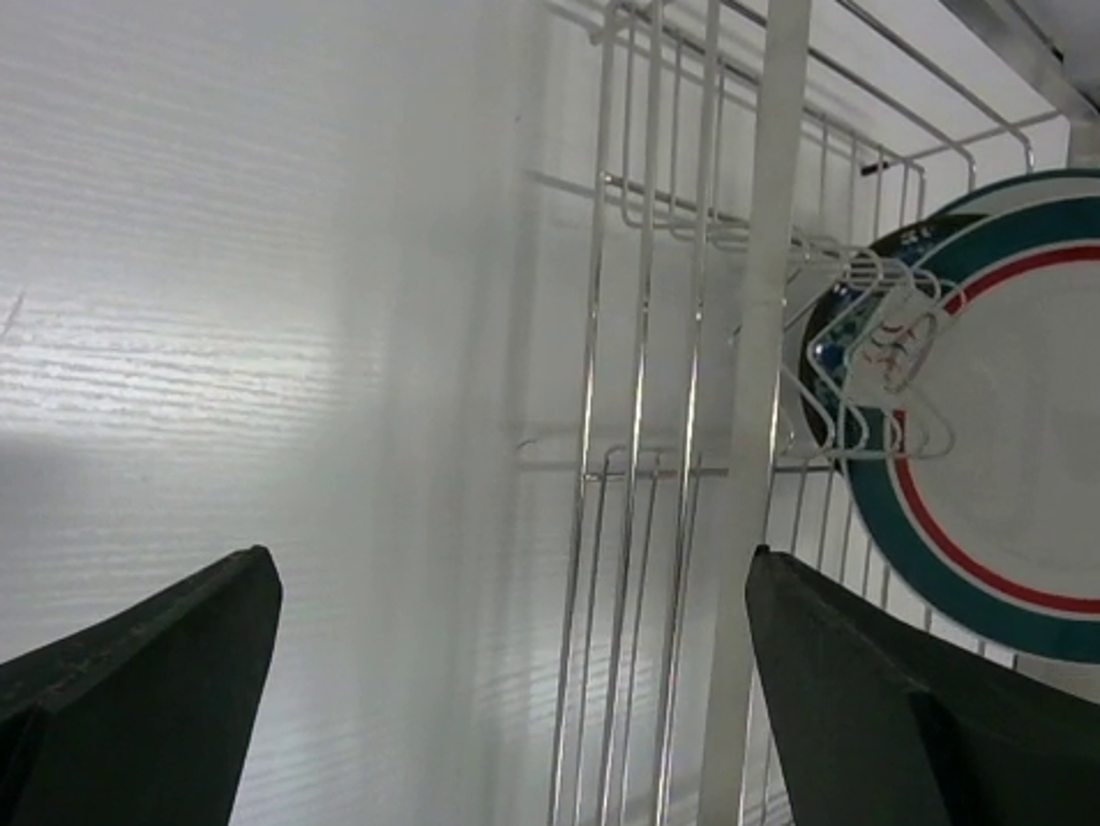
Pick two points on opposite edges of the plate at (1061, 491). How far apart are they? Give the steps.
Actual size: about 20.5 cm
Edge pixels: (1057, 659), (1070, 200)
Size in the image = sqrt((1070 - 1057)^2 + (659 - 200)^2) = 459 px
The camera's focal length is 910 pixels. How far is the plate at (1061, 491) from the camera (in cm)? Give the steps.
Depth = focal length * actual size / size in the image = 910 * 20.5 / 459 = 40.6 cm
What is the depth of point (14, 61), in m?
0.210
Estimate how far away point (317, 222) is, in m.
0.271
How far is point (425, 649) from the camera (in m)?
0.317
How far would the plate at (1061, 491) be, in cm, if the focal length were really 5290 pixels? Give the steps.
Depth = focal length * actual size / size in the image = 5290 * 20.5 / 459 = 236.3 cm
